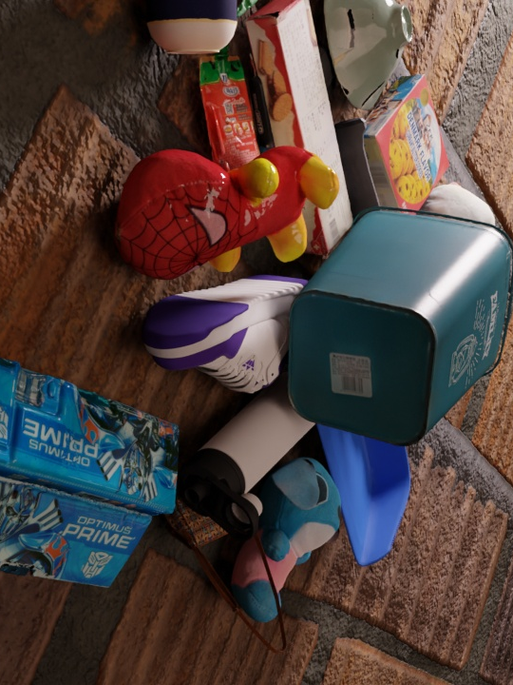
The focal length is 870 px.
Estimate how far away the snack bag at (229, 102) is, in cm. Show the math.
Opposite edges: (218, 53), (238, 167)
Real size parallel to the image plane ≈ 11.6 cm
Apparent size = √((238 - 218)² + (167 - 53)²) = 116 px
Distance from the camera = focal length × real size / apparent size = 870 × 11.6 / 116 = 87.0 cm
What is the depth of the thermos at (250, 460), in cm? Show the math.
Opposite edges: (284, 376), (197, 514)
Real size parallel to the image plane ≈ 17.1 cm
Apparent size = √((284 - 197)² + (514 - 376)²) = 163 px
Distance from the camera = focal length × real size / apparent size = 870 × 17.1 / 163 = 91.3 cm
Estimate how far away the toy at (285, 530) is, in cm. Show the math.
Opposite edges: (326, 469), (233, 597)
Real size parallel to the image plane ≈ 18.1 cm
Apparent size = √((326 - 233)² + (597 - 469)²) = 158 px
Distance from the camera = focal length × real size / apparent size = 870 × 18.1 / 158 = 99.7 cm
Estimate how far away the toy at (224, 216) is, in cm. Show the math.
Opposite edges: (116, 209), (334, 200)
Real size parallel to the image plane ≈ 20.2 cm
Apparent size = √((334 - 116)² + (209 - 200)²) = 218 px
Distance from the camera = focal length × real size / apparent size = 870 × 20.2 / 218 = 80.6 cm
